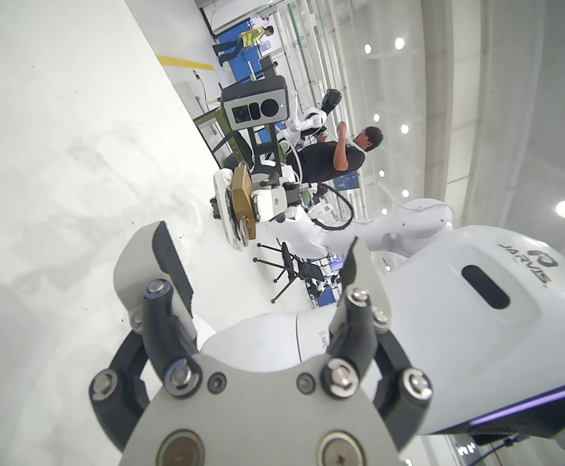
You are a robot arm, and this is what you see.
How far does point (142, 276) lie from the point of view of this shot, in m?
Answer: 0.087
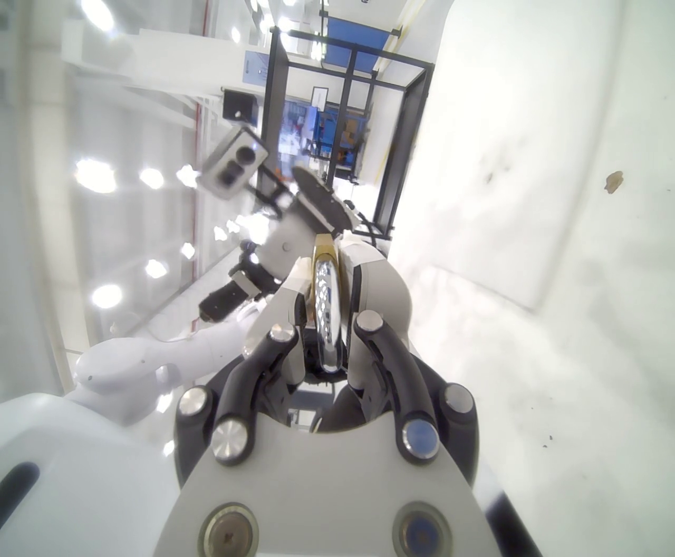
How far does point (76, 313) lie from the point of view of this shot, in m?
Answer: 3.485
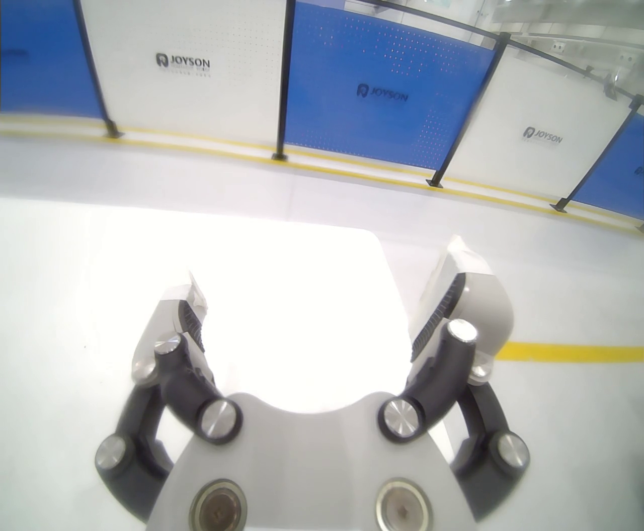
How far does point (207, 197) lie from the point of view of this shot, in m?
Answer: 1.542
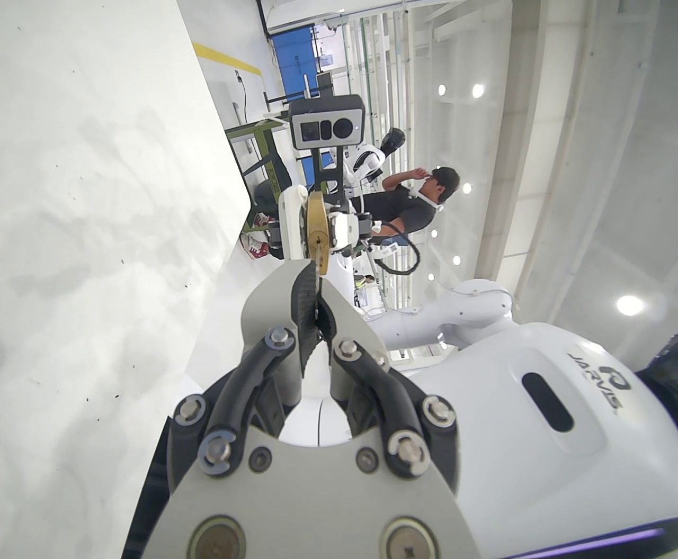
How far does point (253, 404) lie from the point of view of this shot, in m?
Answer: 0.073
